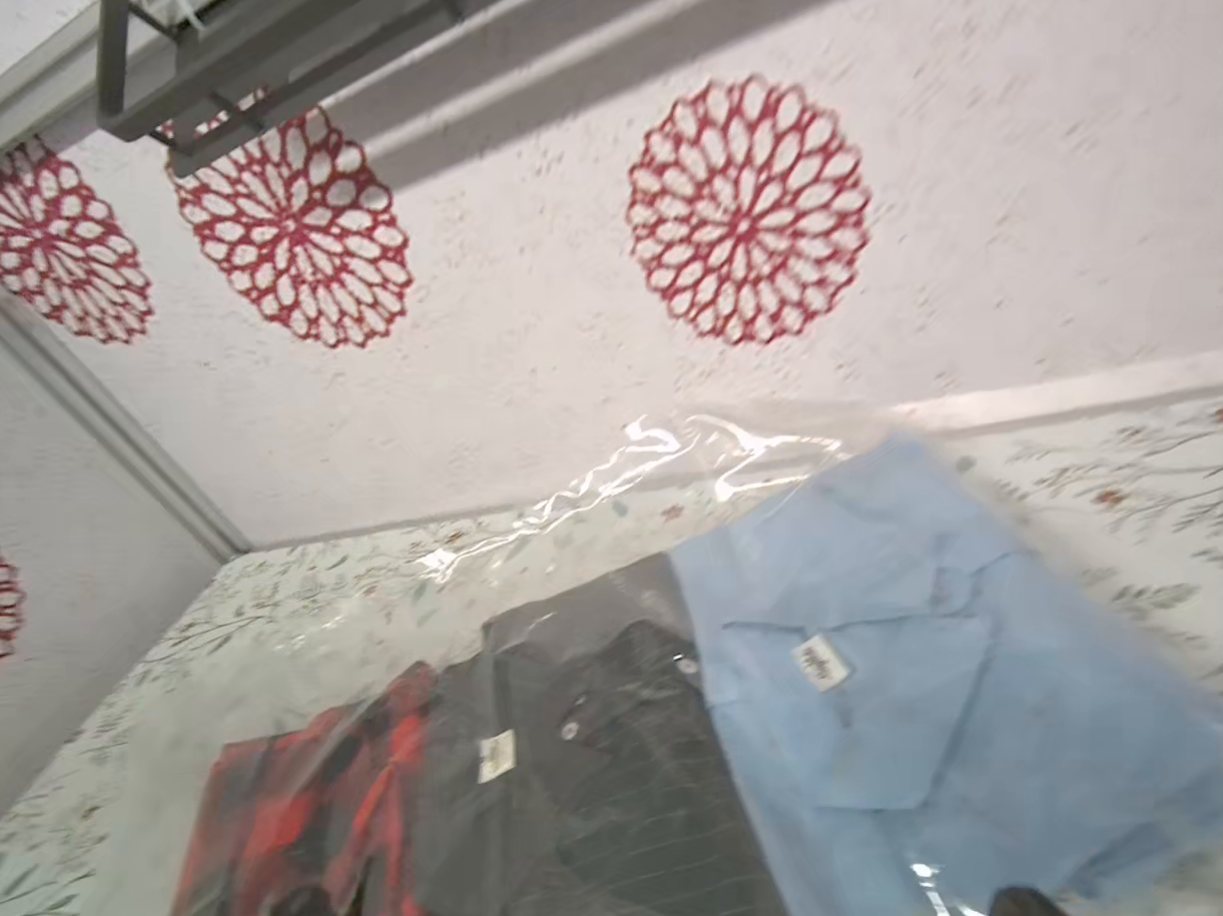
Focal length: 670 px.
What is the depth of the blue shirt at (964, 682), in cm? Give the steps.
Physical span ≈ 20.0 cm
Edges: (735, 777), (1115, 621)
Span in pixels = √((1115 − 735)² + (777 − 621)²) = 411 px
Distance from the camera = focal length × physical span / span in pixels = 670 × 20.0 / 411 = 32.6 cm
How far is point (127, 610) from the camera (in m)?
0.774
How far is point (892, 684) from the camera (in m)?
0.349
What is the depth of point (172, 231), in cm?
58.8
